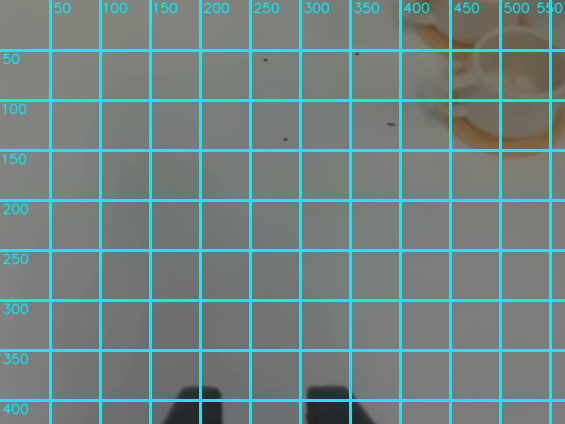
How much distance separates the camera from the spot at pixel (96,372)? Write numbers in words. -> two hundred thirty millimetres
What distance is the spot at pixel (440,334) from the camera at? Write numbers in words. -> two hundred thirty-seven millimetres
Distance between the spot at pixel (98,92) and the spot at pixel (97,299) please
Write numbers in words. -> one hundred one millimetres
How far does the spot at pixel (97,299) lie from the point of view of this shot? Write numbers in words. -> two hundred forty-three millimetres
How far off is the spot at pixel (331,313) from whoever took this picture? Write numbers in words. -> two hundred forty millimetres
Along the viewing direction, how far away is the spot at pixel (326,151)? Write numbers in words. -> two hundred seventy-four millimetres
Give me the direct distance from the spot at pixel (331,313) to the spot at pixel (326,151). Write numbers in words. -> seventy-one millimetres
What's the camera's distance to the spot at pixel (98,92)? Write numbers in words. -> two hundred ninety millimetres
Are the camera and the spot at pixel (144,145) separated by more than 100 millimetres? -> yes
